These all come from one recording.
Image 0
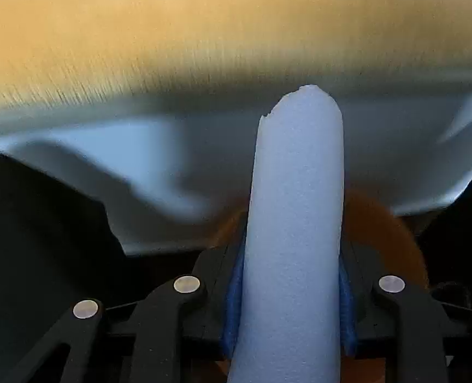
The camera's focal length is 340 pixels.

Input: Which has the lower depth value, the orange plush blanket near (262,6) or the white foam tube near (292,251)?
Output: white foam tube
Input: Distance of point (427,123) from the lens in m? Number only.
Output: 0.277
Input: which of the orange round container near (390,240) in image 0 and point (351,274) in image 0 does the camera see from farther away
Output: orange round container near (390,240) in image 0
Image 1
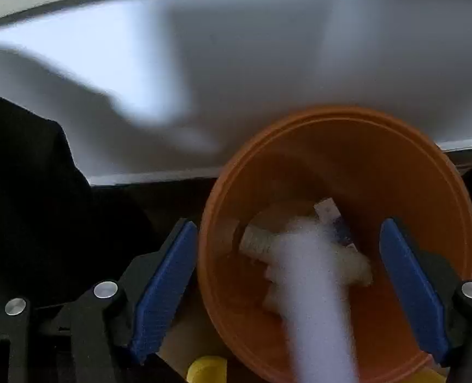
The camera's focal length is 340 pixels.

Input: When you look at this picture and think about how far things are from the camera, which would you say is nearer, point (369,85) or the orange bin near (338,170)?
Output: point (369,85)
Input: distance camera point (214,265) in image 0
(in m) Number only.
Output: 0.093
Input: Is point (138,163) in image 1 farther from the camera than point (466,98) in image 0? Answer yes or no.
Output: yes
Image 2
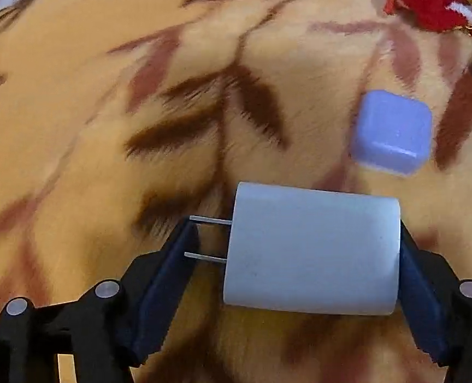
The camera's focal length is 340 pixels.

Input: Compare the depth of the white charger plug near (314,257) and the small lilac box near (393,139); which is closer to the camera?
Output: white charger plug
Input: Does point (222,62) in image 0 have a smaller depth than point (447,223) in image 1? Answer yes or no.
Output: yes
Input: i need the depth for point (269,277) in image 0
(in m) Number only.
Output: 0.083
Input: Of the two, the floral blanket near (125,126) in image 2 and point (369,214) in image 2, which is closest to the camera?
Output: point (369,214) in image 2
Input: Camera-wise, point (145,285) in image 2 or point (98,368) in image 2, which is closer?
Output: point (98,368) in image 2
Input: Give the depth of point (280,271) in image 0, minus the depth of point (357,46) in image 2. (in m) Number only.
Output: -0.078
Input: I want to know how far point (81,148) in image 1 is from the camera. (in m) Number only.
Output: 0.323
